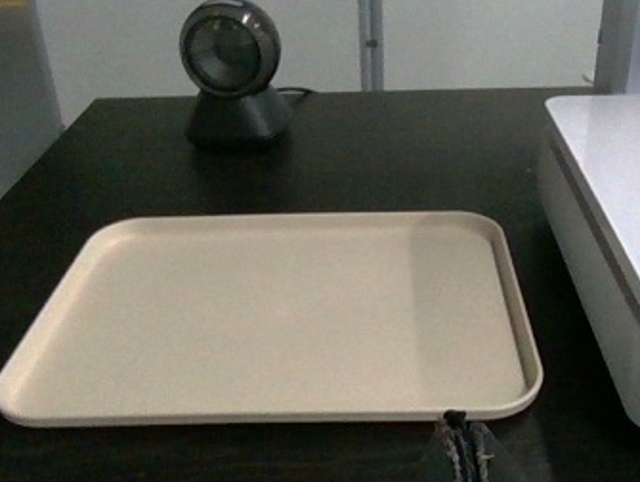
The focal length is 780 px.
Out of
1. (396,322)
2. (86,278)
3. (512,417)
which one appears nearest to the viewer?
(512,417)

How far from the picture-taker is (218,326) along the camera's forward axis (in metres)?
0.491

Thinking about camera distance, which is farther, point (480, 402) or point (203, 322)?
point (203, 322)

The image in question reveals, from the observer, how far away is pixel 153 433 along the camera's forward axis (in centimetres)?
41.8

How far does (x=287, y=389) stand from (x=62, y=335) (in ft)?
0.511

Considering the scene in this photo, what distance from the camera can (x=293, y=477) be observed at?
0.381 meters

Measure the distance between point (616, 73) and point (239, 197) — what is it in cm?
33.7

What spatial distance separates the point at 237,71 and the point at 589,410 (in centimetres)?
45.8

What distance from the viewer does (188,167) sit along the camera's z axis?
0.708m

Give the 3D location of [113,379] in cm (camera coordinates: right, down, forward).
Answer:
(-11.8, 8.0, 45.4)

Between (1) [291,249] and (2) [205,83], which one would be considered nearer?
(1) [291,249]

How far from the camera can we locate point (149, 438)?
0.414 m

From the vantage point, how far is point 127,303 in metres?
0.521

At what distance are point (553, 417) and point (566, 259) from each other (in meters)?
0.129

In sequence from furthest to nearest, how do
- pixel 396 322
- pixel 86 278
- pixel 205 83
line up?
pixel 205 83
pixel 86 278
pixel 396 322

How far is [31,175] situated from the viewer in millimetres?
721

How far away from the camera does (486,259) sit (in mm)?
531

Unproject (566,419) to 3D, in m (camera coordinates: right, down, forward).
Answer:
(0.129, 0.094, 0.393)

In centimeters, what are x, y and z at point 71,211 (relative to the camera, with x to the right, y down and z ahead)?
(-20.2, -2.4, 65.4)

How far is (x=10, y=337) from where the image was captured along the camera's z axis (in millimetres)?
503

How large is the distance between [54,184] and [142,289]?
0.213m

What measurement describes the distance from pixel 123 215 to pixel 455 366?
1.064ft
